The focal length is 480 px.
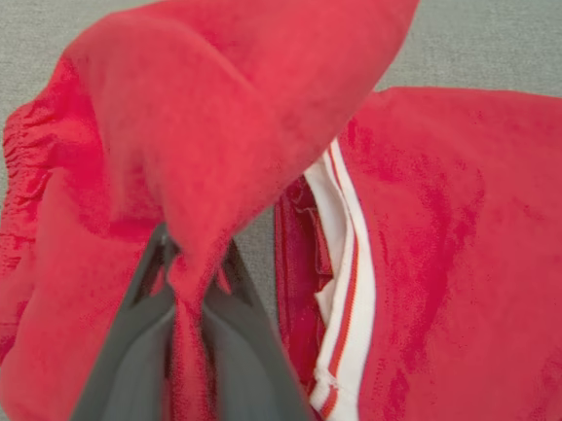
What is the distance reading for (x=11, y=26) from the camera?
283mm

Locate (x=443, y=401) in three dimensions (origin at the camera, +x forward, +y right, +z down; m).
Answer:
(0.185, 0.056, 0.067)

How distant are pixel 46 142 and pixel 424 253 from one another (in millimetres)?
156

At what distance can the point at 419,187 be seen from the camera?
0.23m

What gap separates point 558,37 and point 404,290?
0.23 meters

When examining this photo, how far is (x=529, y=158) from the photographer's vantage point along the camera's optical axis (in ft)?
0.80

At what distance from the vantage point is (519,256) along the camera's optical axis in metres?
0.22

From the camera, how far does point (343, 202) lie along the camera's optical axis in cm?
21.1

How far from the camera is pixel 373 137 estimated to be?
0.24 m

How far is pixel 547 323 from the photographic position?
208 millimetres

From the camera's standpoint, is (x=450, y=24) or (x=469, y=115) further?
(x=450, y=24)

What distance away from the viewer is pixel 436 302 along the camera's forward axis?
20.3 cm

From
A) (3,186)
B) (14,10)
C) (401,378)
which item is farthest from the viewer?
(14,10)

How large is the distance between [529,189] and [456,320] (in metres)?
0.07

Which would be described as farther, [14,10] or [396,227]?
[14,10]

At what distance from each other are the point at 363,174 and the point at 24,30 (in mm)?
229

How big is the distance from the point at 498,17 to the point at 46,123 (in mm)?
304

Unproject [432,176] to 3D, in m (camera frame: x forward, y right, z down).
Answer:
(0.232, 0.066, -0.015)

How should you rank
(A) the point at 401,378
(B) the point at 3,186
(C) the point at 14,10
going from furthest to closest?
(C) the point at 14,10, (B) the point at 3,186, (A) the point at 401,378

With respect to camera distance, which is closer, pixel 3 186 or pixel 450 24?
pixel 3 186

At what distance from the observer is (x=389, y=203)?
0.731 ft

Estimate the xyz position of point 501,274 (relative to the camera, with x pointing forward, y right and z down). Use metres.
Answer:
(0.213, 0.085, 0.025)
